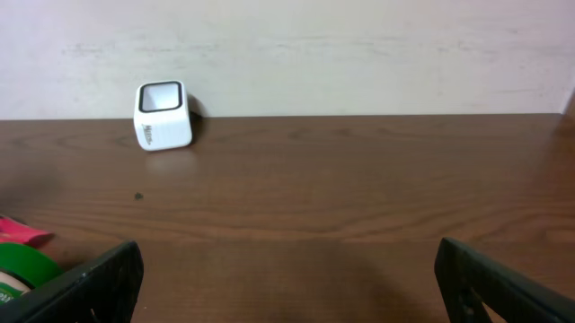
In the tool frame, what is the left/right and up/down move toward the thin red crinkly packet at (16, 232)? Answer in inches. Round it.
12 inches left / 5 inches down
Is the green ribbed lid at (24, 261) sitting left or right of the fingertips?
left
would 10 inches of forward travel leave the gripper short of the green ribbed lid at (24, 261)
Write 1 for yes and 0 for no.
0
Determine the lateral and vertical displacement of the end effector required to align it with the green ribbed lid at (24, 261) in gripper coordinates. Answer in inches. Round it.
8 inches left / 4 inches down
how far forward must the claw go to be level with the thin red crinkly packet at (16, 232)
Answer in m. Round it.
0.18 meters
